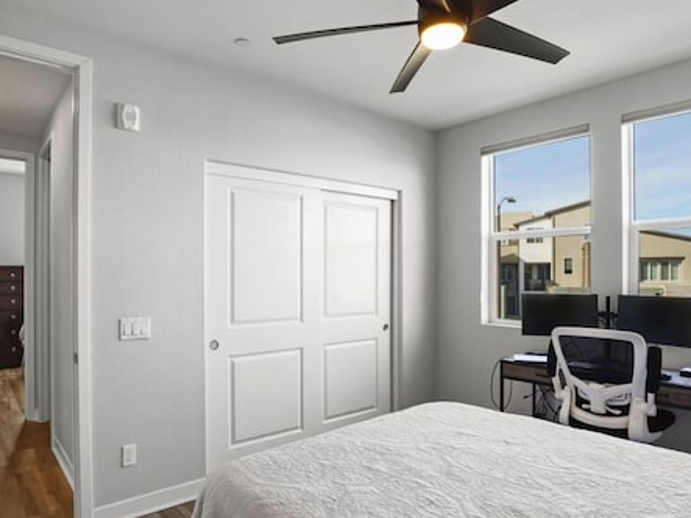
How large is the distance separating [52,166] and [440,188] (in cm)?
307

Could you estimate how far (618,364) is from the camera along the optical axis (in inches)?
103

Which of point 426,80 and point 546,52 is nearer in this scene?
point 546,52

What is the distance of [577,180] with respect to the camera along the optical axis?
3666 millimetres

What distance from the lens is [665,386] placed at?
2.75 meters

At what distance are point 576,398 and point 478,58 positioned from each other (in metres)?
2.05

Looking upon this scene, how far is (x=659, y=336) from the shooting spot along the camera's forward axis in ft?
9.75

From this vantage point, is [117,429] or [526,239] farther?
[526,239]

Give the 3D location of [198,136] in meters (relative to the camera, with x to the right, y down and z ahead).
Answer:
(-0.87, -0.72, 2.93)

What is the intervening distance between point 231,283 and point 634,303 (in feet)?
8.26

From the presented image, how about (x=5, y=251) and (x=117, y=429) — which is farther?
(x=5, y=251)

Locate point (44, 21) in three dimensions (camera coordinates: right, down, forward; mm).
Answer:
(-1480, -1163, 2427)

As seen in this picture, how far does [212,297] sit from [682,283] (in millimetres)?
2956

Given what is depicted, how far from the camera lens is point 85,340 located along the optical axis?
8.03ft

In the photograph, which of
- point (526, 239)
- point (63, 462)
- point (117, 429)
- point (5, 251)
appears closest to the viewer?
point (117, 429)

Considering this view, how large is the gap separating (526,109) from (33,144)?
403 cm

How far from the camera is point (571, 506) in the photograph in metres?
1.33

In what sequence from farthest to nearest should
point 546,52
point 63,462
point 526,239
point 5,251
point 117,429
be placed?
point 5,251
point 526,239
point 63,462
point 117,429
point 546,52

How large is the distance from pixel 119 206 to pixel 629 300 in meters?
3.07

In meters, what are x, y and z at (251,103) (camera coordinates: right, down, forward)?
(-0.60, -0.99, 3.17)

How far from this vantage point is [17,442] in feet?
11.9

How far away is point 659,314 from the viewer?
2994mm

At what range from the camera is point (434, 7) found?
173 centimetres
